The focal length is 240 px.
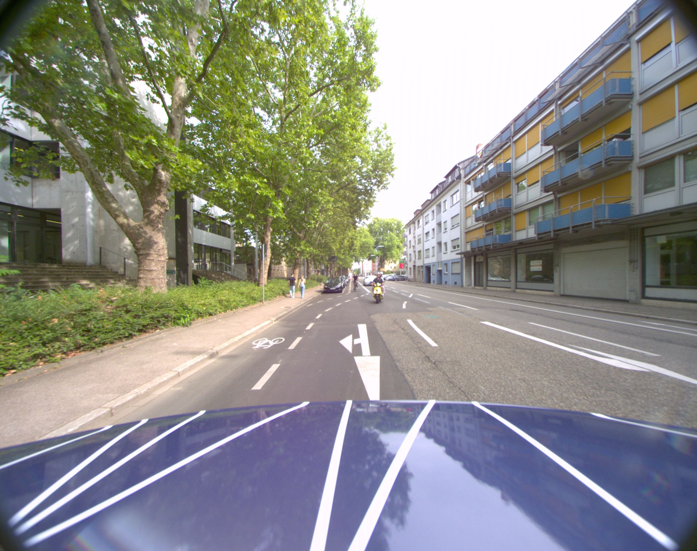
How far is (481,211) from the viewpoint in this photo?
21828 millimetres

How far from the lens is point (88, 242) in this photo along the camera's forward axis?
12.9 metres

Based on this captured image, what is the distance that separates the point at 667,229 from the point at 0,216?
103 feet

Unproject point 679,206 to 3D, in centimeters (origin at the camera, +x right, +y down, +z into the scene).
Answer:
(1267, -274, 940)

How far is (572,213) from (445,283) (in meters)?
19.4

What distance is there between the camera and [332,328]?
798 cm

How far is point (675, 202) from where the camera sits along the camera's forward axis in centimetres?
956

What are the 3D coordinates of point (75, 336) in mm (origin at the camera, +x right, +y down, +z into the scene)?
(-5060, 1066, 4516)

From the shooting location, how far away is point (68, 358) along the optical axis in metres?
4.17

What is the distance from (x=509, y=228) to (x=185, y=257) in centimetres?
2581

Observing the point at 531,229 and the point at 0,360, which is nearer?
the point at 0,360

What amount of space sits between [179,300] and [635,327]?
45.0 feet

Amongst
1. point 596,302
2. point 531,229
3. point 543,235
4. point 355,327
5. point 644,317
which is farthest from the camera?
point 531,229

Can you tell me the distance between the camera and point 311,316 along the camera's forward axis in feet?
33.9

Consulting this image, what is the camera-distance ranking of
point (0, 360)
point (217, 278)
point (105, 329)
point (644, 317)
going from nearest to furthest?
point (0, 360) → point (105, 329) → point (644, 317) → point (217, 278)

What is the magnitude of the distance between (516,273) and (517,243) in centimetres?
286

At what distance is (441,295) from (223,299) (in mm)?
15581

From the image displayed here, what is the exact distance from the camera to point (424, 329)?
290 inches

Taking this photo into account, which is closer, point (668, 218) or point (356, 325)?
point (356, 325)

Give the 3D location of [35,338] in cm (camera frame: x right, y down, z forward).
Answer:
(-499, 96, 388)

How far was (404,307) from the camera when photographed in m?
12.2

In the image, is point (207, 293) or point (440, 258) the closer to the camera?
point (207, 293)

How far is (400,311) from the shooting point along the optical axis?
10.9 meters
